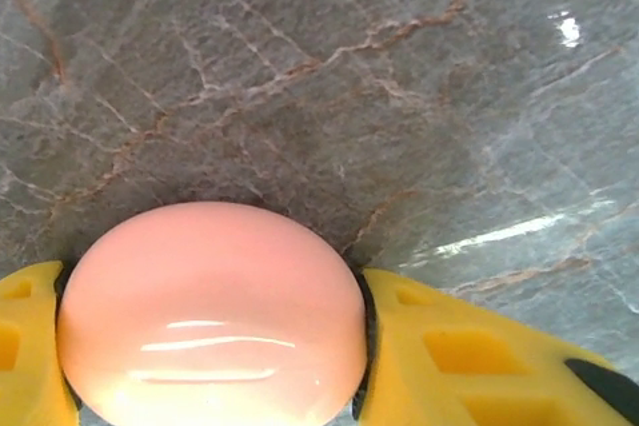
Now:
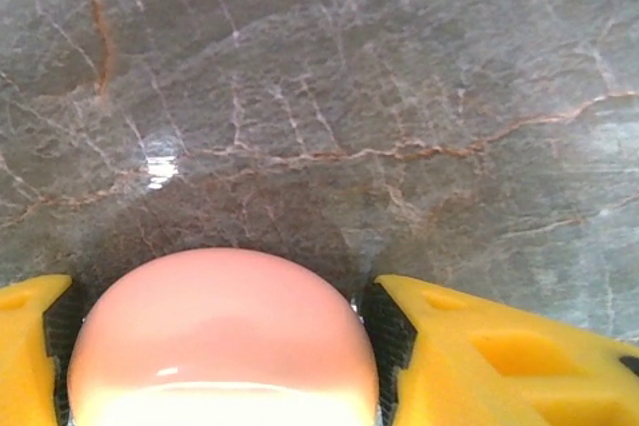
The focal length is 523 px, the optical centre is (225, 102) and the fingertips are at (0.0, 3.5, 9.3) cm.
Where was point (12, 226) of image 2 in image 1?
[46, 231]
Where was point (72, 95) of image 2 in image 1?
[40, 92]
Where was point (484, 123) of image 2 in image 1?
out of view
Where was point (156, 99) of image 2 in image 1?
[114, 69]
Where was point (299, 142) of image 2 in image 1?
[267, 65]
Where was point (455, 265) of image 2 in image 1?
[492, 142]
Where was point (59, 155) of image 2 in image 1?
[55, 152]
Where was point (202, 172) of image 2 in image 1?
[188, 127]
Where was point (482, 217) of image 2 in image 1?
[499, 80]
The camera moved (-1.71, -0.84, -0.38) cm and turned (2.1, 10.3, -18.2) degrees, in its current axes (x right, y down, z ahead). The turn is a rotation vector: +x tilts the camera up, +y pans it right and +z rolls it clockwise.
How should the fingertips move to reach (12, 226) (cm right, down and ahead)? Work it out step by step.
Match in image 1: (46, 231)
Lens distortion: small
Corrected for the turn = (46, 231) rotated by (-2.1, -10.3, 18.2) degrees = (-107, 179)
Shift in x = -107 - 12 = -119 px
Pixels from centre = -107 - 225 = -332 px
Depth = (focal length · move right - pixels from centre · move ahead) / shift = (523 · (-1.71) - (-332) · (-0.38)) / (-119) = (-894.33 - 126.16) / (-119) = -1020.49 / (-119) = 8.6 cm
Right of the camera = (x - centre x) · depth / focal length = (12 - 225) · 8.6 / 523 = -3.5 cm
Down from the camera = (y - centre y) · depth / focal length = (226 - 102) · 8.6 / 523 = 2.0 cm
From the fingertips = (right, down, depth) - fingertips = (-3.5, 2.0, 8.6) - (0.0, 3.5, 9.3) = (-3.5, -1.5, -0.7) cm
Between the fingers? maybe
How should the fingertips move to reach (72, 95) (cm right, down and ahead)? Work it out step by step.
Match in image 1: (40, 92)
Lens distortion: small
Corrected for the turn = (40, 92) rotated by (-2.1, -10.3, 18.2) degrees = (-61, 33)
Shift in x = -61 - 72 = -133 px
Pixels from centre = -61 - 225 = -286 px
Depth = (focal length · move right - pixels from centre · move ahead) / shift = (523 · (-1.71) - (-286) · (-0.38)) / (-133) = (-894.33 - 108.68) / (-133) = -1003.01 / (-133) = 7.5 cm
Right of the camera = (x - centre x) · depth / focal length = (72 - 225) · 7.5 / 523 = -2.2 cm
Down from the camera = (y - centre y) · depth / focal length = (95 - 102) · 7.5 / 523 = -0.1 cm
From the fingertips = (right, down, depth) - fingertips = (-2.2, -0.1, 7.5) - (0.0, 3.5, 9.3) = (-2.2, -3.6, -1.8) cm
Between the fingers? no
